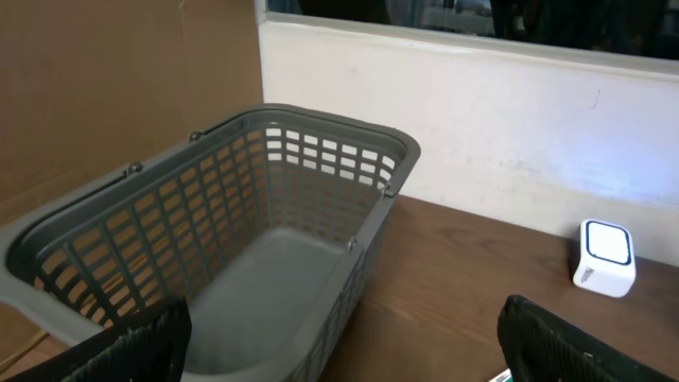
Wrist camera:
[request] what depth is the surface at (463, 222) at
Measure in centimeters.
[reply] 79.0 centimeters
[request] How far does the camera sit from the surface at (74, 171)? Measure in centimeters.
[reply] 48.7 centimeters
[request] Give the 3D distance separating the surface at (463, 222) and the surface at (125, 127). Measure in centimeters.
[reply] 69.1 centimeters
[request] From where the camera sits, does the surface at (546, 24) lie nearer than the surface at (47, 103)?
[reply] No
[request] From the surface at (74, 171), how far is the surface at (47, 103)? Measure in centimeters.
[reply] 9.8 centimeters
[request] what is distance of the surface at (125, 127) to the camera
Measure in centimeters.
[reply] 54.4 centimeters
